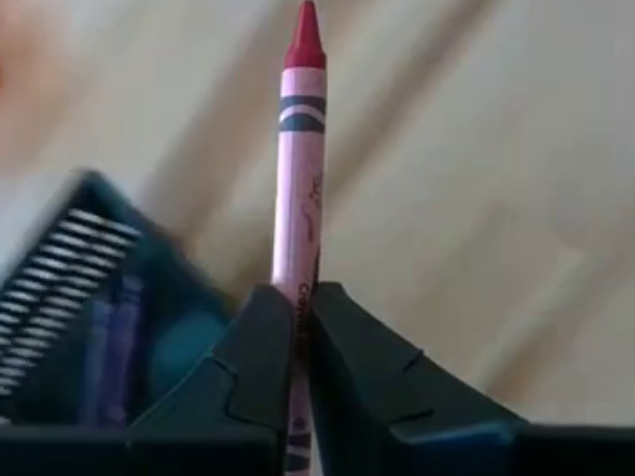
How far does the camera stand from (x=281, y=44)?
26.4 cm

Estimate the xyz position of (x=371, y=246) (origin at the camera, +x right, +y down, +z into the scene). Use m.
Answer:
(0.021, 0.004, 0.245)

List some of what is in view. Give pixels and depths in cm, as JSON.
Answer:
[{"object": "reddish-pink crayon", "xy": [299, 155], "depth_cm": 9.6}, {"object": "black basket", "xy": [62, 333], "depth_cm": 27.7}]

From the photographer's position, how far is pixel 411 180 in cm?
24.3

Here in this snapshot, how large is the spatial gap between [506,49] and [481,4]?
0.073 ft

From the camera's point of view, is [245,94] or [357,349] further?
[245,94]

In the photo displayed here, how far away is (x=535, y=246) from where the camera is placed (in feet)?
0.748

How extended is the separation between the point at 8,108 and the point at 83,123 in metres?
0.056

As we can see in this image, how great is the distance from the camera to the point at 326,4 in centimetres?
26.0

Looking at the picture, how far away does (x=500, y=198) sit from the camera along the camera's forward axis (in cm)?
23.3

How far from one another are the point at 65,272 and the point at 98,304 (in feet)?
0.098

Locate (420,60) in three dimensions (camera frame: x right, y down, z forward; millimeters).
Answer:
(42, -74, 246)

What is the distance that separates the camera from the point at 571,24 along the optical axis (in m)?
0.231

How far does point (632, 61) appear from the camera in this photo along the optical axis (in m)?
0.224

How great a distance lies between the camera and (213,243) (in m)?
0.265

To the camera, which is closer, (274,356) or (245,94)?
(274,356)

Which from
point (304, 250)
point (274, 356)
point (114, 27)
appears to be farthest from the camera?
point (114, 27)
